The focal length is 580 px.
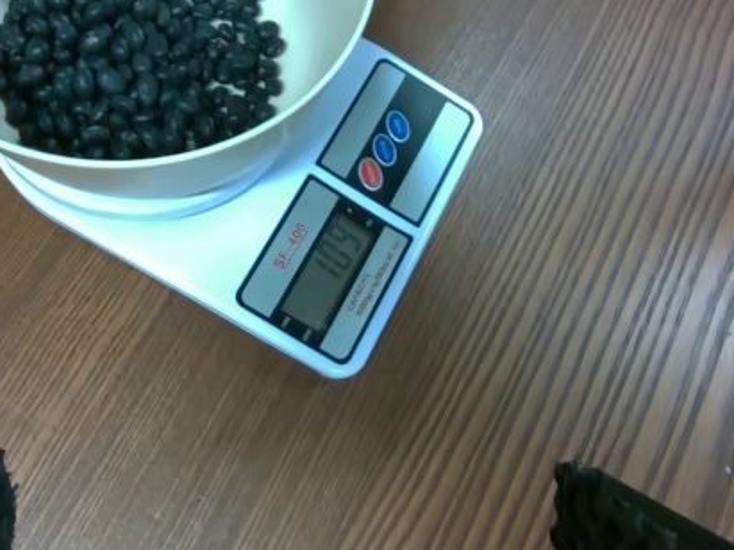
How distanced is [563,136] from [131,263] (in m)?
0.23

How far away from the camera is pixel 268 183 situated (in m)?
0.26

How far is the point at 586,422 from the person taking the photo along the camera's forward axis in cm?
28.2

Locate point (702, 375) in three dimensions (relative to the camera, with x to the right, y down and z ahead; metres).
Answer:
(0.162, 0.050, 0.302)

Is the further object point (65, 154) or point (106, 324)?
point (106, 324)

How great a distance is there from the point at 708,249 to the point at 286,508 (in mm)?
251

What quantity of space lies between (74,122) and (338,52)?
0.11m

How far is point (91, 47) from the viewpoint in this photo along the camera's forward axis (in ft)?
0.72

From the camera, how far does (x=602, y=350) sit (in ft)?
0.96

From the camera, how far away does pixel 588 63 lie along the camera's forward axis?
13.36 inches

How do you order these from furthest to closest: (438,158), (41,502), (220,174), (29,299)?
(438,158)
(29,299)
(41,502)
(220,174)

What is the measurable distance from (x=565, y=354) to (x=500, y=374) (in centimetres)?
3.4

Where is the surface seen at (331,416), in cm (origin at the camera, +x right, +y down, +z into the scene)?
(-1.7, 6.3, 25.7)

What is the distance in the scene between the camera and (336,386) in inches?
10.30

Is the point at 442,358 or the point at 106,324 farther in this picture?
the point at 442,358

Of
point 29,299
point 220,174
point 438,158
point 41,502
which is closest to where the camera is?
point 220,174

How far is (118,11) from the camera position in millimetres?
230

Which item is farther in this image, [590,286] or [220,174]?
[590,286]

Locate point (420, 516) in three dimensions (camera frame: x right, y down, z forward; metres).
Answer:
(0.023, 0.106, 0.254)

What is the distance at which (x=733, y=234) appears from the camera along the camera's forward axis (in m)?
0.33

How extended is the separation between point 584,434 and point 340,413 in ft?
0.38

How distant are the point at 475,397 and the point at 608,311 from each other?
0.08 m

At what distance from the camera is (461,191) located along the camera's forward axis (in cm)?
30.1
